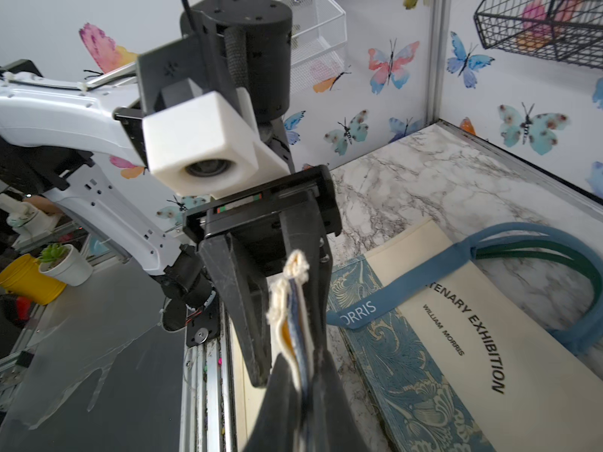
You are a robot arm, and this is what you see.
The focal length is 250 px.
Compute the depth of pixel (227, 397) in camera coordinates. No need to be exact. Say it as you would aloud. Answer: forty-four centimetres
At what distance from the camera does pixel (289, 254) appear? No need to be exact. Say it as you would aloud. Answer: thirteen centimetres
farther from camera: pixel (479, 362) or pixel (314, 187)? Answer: pixel (479, 362)
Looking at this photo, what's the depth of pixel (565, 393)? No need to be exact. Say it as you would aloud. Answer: thirty-one centimetres
